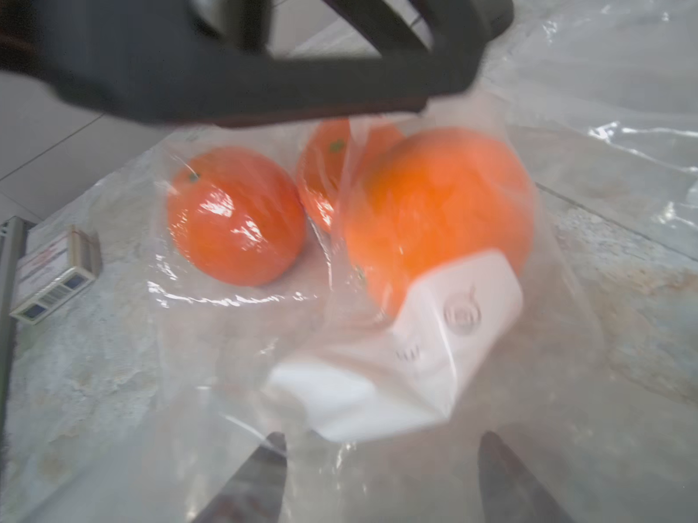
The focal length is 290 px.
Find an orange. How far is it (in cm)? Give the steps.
Position in the image: (234, 209)
Opposite edges: (193, 264), (280, 167)
Span in the image = √((280 - 193)² + (264 - 167)²) = 130 px
Actual span ≈ 7.1 cm
Distance = focal length · actual span / span in the image = 290 · 7.1 / 130 = 15.8 cm
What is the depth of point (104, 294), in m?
0.26
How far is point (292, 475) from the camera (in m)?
0.13
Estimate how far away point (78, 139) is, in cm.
42.3
